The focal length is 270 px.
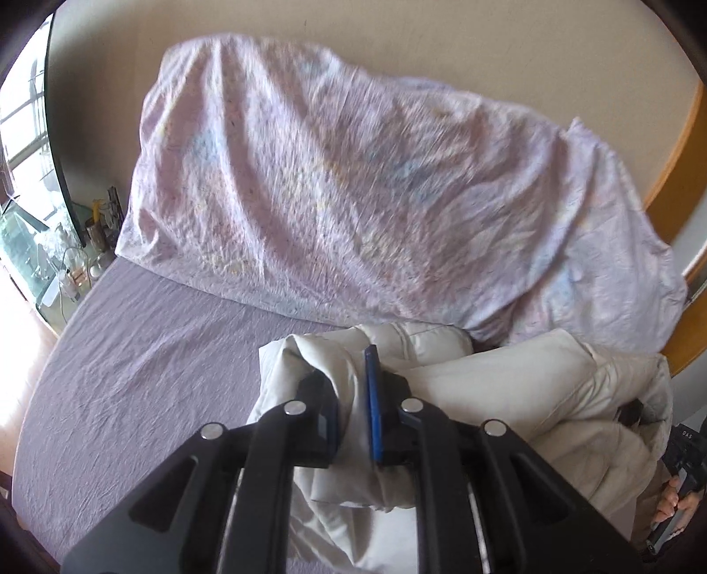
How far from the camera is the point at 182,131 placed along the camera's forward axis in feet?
0.746

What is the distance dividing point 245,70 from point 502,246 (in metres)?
0.342

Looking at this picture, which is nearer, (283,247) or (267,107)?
(267,107)

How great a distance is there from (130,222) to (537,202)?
57.3cm

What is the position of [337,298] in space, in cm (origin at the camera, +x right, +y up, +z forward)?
(-1.6, -1.1, 30.2)

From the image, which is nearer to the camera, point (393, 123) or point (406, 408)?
point (406, 408)

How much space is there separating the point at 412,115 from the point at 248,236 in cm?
20.8

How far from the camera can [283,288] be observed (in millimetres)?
306

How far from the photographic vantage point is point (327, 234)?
267 mm

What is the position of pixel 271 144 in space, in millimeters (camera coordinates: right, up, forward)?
(-77, 137, 226)

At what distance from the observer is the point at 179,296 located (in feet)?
0.930

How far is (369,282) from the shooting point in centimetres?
28.8

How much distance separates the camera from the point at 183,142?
234 mm

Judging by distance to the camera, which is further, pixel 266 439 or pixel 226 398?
pixel 226 398

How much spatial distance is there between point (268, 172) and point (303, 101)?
0.260 ft

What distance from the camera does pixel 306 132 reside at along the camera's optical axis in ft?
0.701

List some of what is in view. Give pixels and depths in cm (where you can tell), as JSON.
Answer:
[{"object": "cream padded jacket", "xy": [508, 380]}, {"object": "purple bed sheet", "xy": [155, 353], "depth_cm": 23.0}, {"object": "heaped duvet", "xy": [332, 177], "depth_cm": 22.9}]

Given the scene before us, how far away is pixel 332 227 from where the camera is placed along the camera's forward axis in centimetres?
25.9
